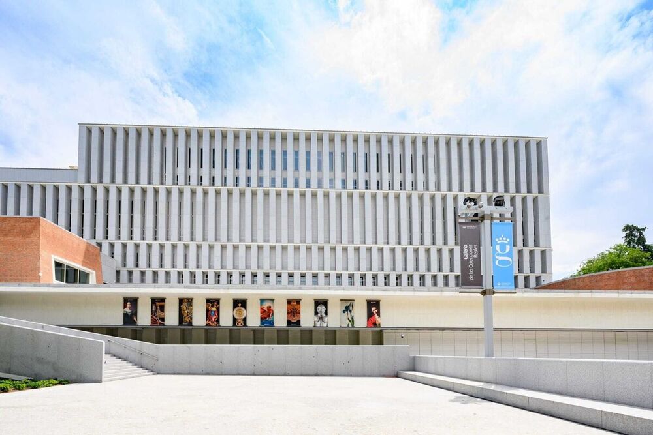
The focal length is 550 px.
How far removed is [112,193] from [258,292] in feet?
92.9

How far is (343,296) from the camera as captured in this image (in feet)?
101

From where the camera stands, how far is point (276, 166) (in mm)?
54656

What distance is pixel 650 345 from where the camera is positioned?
103ft

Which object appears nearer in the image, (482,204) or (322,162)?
(482,204)

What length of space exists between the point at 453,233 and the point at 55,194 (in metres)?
38.7

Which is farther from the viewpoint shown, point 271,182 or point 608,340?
point 271,182

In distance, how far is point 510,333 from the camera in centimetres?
3095

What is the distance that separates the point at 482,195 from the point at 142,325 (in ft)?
120

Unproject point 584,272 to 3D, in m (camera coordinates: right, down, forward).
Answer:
(30.37, 6.47, 64.38)

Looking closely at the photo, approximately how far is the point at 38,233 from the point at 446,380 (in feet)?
85.0

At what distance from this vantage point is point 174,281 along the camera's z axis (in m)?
51.5

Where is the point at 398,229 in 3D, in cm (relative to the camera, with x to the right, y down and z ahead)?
(723, 124, 5472)

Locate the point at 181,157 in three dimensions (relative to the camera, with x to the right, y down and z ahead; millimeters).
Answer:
(-14038, -5831, 53000)

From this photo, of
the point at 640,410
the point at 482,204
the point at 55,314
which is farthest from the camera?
the point at 55,314

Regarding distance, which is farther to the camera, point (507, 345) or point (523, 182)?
point (523, 182)

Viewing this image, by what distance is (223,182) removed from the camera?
2115 inches

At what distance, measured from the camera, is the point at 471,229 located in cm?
1778

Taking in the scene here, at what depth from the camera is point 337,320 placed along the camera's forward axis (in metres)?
31.1

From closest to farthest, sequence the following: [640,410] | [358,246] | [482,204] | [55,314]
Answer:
[640,410], [482,204], [55,314], [358,246]

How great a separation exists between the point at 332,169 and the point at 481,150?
15.4 m

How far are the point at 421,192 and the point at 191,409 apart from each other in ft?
146

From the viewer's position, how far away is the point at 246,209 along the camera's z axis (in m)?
53.1
